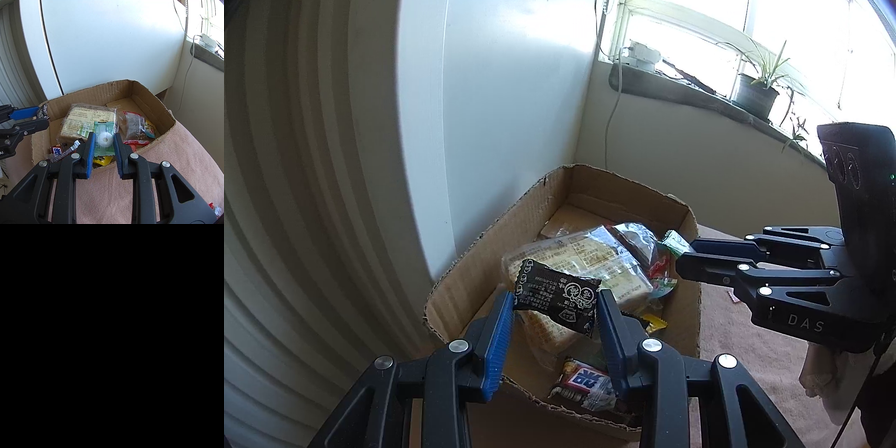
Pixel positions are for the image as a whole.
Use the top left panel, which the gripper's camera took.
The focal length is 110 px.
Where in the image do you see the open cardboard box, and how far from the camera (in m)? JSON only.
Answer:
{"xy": [85, 94], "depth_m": 0.243}

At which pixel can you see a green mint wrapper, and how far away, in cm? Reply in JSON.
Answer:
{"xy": [103, 138], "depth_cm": 12.0}

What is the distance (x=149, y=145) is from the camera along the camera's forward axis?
0.480 ft

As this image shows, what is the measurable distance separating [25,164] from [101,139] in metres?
0.20

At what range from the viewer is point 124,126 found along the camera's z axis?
0.21m

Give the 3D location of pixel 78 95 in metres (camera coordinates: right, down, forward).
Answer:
(-0.079, -0.038, 0.237)

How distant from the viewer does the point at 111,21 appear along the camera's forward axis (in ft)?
0.59

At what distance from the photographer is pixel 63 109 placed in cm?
23.9

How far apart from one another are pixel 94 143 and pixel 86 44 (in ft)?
0.66

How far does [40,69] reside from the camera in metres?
0.16

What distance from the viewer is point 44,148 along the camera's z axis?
6.82 inches

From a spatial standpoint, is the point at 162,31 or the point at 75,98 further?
the point at 162,31

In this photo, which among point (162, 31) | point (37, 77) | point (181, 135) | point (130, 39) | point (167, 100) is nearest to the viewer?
point (37, 77)

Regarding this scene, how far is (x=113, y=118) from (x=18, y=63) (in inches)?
12.94

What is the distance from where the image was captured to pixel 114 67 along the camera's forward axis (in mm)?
277

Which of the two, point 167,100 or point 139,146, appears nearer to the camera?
point 139,146

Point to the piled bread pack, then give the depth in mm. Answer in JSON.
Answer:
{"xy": [85, 124], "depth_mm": 196}

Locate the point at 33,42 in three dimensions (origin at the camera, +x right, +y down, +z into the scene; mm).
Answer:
(-138, -126, 120)

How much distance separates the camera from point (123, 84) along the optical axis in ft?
0.89

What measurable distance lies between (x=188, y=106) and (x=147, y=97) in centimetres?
45.9
